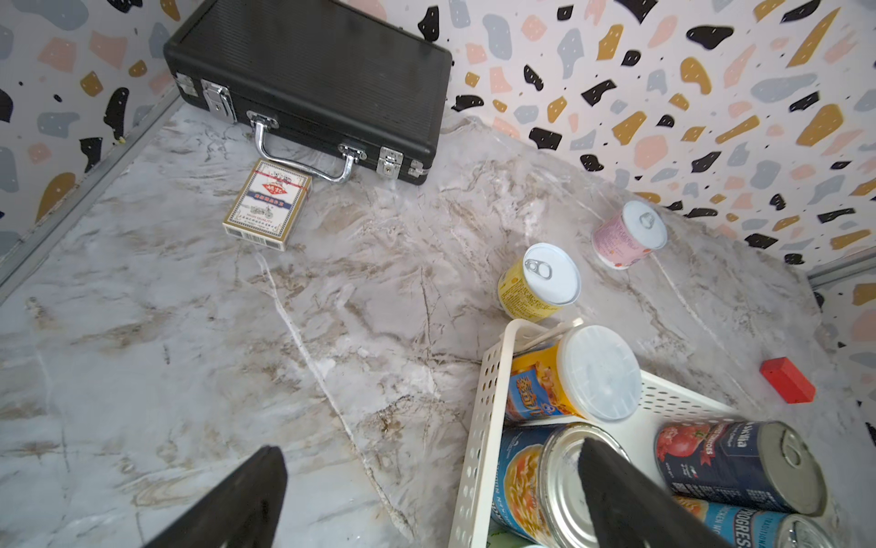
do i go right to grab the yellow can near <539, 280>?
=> Yep
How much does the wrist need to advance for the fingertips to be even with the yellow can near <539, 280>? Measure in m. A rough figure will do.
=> Roughly 0.25 m
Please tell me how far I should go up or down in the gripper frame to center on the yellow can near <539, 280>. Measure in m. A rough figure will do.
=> 0.06 m down
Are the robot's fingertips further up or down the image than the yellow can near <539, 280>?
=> Down
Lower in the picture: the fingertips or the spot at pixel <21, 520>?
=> The spot at pixel <21, 520>
